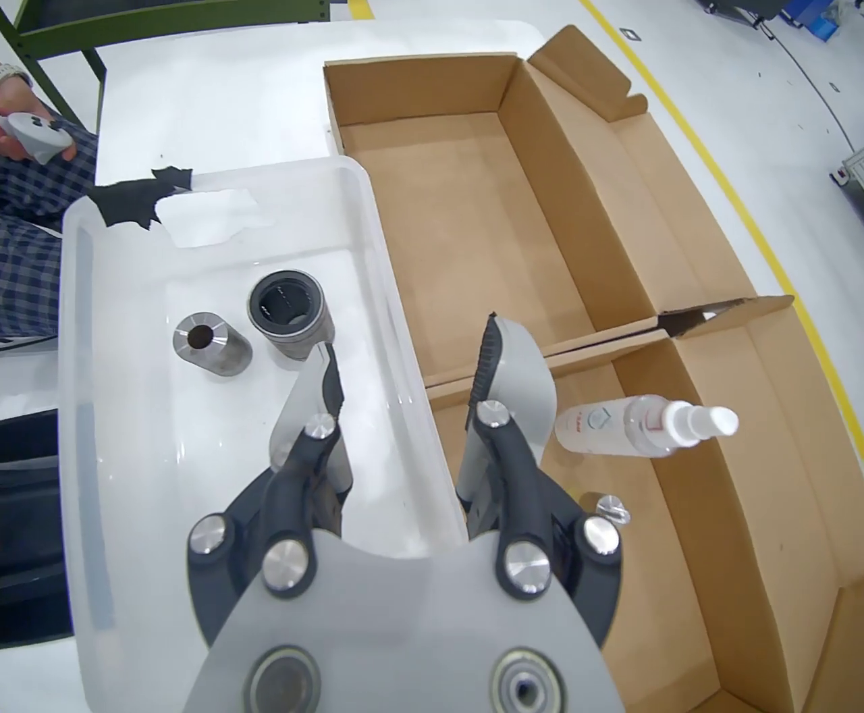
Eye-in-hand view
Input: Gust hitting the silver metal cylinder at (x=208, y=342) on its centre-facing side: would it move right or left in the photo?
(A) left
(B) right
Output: A
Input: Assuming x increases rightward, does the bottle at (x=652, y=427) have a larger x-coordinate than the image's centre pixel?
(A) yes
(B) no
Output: A
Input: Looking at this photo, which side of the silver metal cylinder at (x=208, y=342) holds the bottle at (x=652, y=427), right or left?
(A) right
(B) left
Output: A
